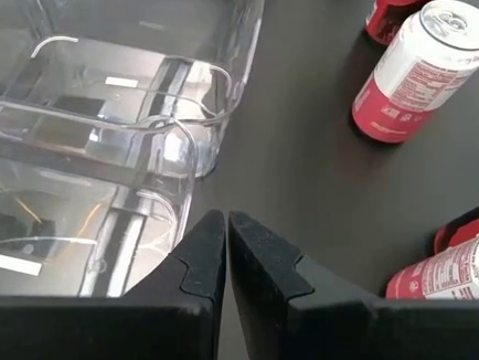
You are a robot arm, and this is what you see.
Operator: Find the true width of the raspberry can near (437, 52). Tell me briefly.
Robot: About 64 millimeters across.
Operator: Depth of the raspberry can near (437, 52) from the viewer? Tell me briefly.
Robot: Close to 262 millimeters.
